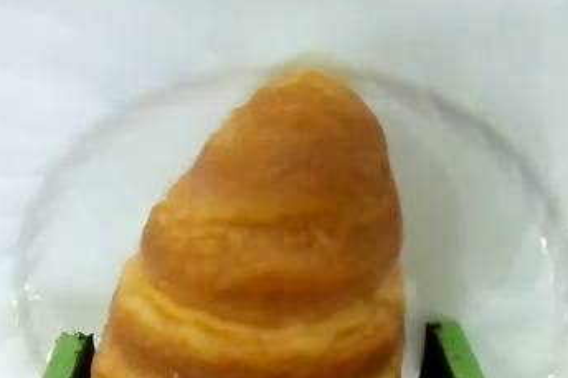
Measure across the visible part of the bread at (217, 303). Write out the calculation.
Physical size ≈ 5.7 cm
Edges: (115, 296), (403, 318)
Apparent size = √((403 - 115)² + (318 - 296)²) = 289 px
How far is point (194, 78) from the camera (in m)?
0.115
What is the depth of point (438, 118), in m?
0.112
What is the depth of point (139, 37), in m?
0.111
